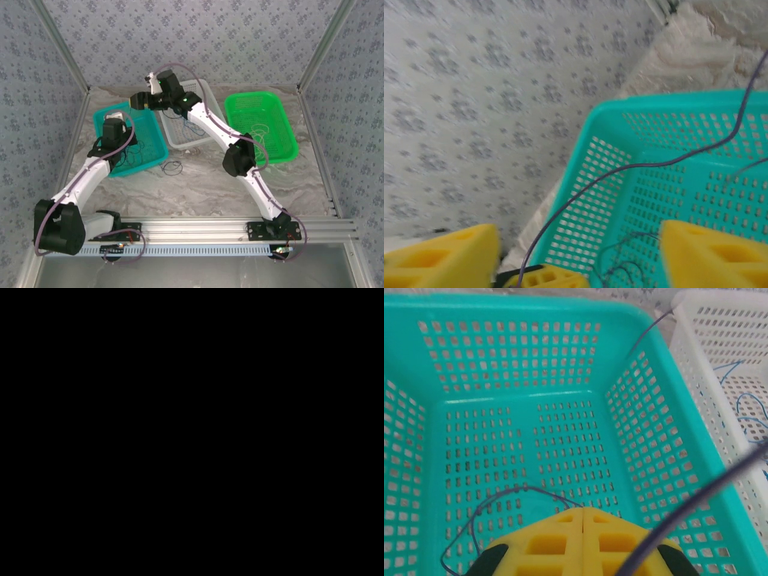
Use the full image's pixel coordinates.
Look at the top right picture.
Say whether the point at (578, 72) sits closer to the lens than the point at (755, 34) does. Answer yes or no.
no
Say whether the point at (604, 108) sits closer to the lens than the point at (530, 213) does. Answer yes or no.
yes
Say whether the point at (667, 132) sits closer to the lens than the point at (700, 47) does. Answer yes or no.
yes
Where along the depth axis is the point at (704, 74), counting from the camera? [centimetres]
Looking through the camera, the point at (704, 74) is about 35.9 cm away.
Can you estimate how far the point at (578, 72) is from the point at (704, 74)? [centimetres]
Measured in 3D, the distance from the point at (704, 74) to the point at (578, 72) is 24.0 cm.
How far off is the point at (604, 108) from the point at (700, 47)? [centimetres]
The point at (700, 47) and the point at (604, 108) are 20.8 cm apart.
I'd like to know the distance between the point at (755, 34) and the point at (530, 213). [centimetres]
Between the point at (755, 34) and the point at (530, 213), the distance is 56.8 cm.
